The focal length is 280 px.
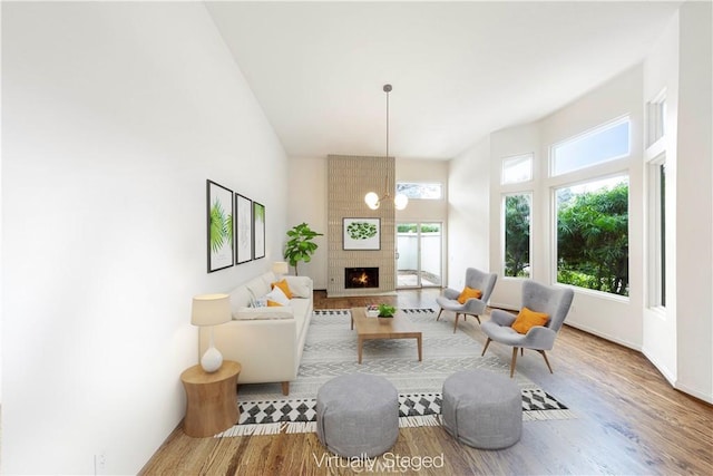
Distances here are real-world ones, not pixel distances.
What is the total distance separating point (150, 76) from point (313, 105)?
2.93 meters

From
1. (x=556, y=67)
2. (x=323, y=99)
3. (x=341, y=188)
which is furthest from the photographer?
(x=341, y=188)

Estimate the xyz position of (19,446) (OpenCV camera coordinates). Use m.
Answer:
(-1.30, 0.81, 1.09)

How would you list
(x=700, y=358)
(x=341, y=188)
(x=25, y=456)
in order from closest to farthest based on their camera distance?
(x=25, y=456) → (x=700, y=358) → (x=341, y=188)

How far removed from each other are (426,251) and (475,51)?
557 cm

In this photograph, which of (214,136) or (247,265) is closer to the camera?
(214,136)

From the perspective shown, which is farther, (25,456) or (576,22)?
(576,22)

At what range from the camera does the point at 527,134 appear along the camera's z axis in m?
5.38

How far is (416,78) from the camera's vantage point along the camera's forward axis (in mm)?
3736

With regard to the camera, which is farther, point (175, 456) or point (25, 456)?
point (175, 456)

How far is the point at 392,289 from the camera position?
24.6 feet

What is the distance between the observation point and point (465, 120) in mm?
5168

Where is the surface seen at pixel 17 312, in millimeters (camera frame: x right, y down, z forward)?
(-1298, 286, 1079)

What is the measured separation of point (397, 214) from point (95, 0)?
22.4ft

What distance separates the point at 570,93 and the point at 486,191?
2188 mm

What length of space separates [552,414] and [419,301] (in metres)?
4.12

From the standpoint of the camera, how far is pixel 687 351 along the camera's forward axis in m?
2.63

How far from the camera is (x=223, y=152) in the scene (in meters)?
3.11

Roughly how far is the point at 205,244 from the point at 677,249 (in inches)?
181

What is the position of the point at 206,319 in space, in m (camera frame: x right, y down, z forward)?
(-1.12, 0.61, 2.11)

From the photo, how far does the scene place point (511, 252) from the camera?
569 cm

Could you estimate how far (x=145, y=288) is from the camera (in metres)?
1.80

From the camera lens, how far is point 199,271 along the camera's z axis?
2574 millimetres
